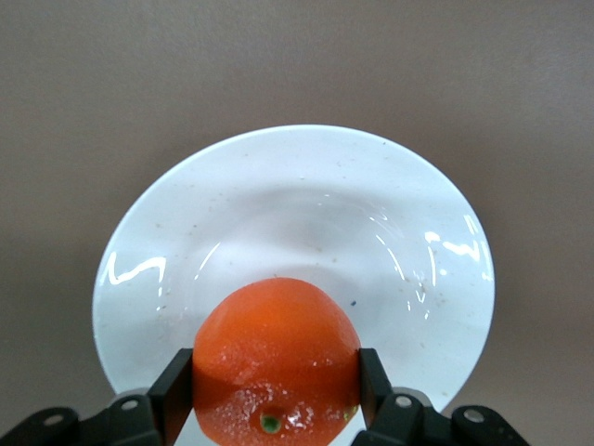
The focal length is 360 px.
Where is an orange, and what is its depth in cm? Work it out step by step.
Position in the image: (275, 360)
Edge pixels: (193, 361), (357, 361)
Size in pixels = 357 − 193 = 164 px
Physical size ≈ 6.5 cm
Depth = focal length × physical size ÷ size in pixels = 360 × 6.5 ÷ 164 = 14.3 cm
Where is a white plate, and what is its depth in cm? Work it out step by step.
Position in the image: (335, 208)
Edge pixels: (105, 253), (492, 273)
Size in pixels = √((492 − 105)² + (273 − 253)²) = 388 px
Physical size ≈ 20.9 cm
Depth = focal length × physical size ÷ size in pixels = 360 × 20.9 ÷ 388 = 19.4 cm
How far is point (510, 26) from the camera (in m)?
0.198
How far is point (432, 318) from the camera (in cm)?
22.2
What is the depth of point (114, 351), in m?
0.201
